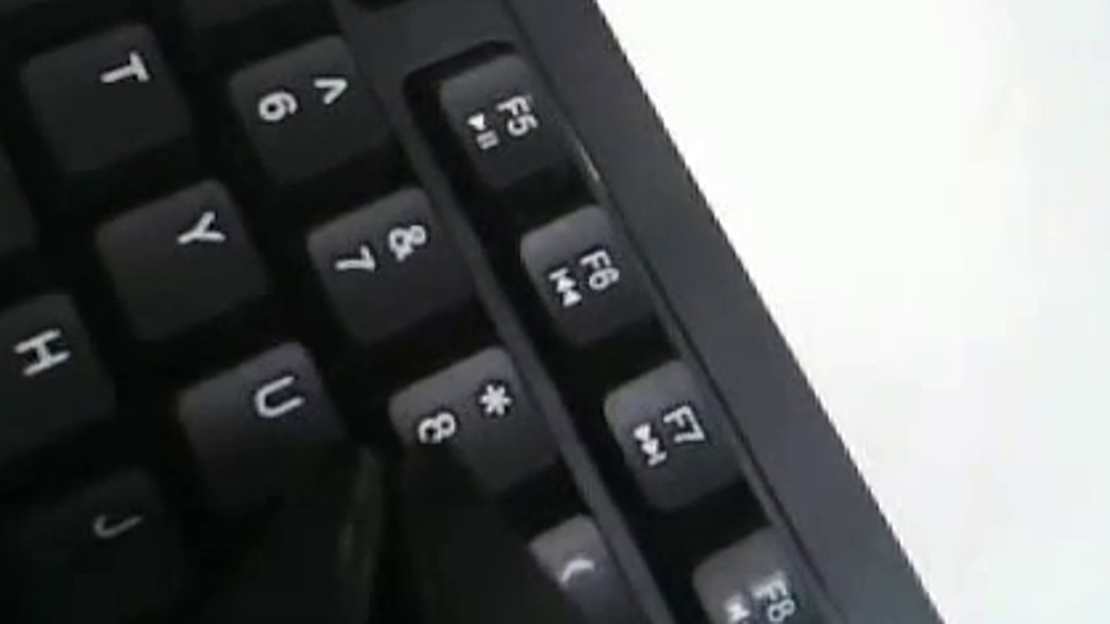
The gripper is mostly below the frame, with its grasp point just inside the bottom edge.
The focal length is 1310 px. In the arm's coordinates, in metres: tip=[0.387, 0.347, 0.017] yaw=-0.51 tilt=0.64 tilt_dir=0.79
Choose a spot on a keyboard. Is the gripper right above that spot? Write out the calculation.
Keyboard: pixel (70, 123)
Going straight down, the gripper lands at: (374, 606)
Gap right in the image ~ -0.032 m
Gap up in the image ~ 0.046 m
Image right, in the arm's axes = (cos(yaw), sin(yaw)) = (cos(-0.51), sin(-0.51)) = (0.873, -0.488)
Image up, in the arm's axes = (-sin(yaw), cos(yaw)) = (0.488, 0.873)
Move = gap right * image right + gap up * image up = -0.032 * (0.873, -0.488) + 0.046 * (0.488, 0.873) = (-0.005, 0.056) m
Target = tip + move = (0.387, 0.347) + (-0.005, 0.056) = (0.382, 0.403) m
Distance to move = sqrt((-0.005)**2 + 0.056**2) = 0.056 m
Lined up (within 0.02 m)? 0.056 >= 0.02, so no
